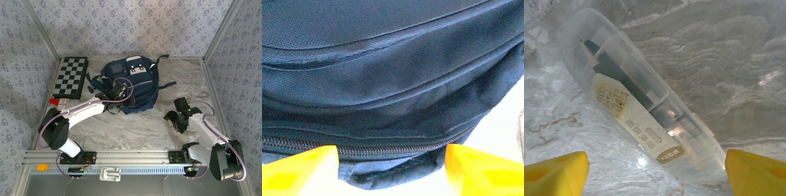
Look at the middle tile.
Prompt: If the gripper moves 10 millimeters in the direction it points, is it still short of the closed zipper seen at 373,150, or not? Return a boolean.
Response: True

